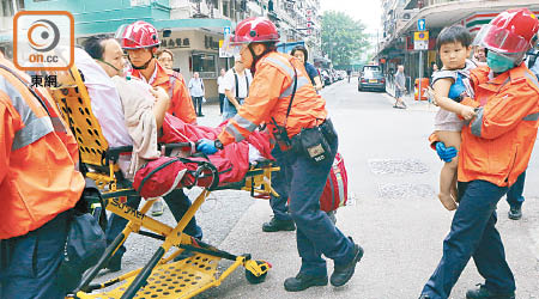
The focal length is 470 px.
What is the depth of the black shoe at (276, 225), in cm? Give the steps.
Edge pixels: (262, 225), (294, 225)
Real span parallel to the image plane ≈ 33.7 cm
Apparent span = 294 - 262 = 32 px
Depth = focal length · real span / apparent span = 470 · 33.7 / 32 = 495.0 cm
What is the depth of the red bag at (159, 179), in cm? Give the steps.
Edge pixels: (134, 175), (184, 175)
Real span parallel to the image plane ≈ 30.4 cm
Apparent span = 184 - 134 = 50 px
Depth = focal length · real span / apparent span = 470 · 30.4 / 50 = 285.8 cm
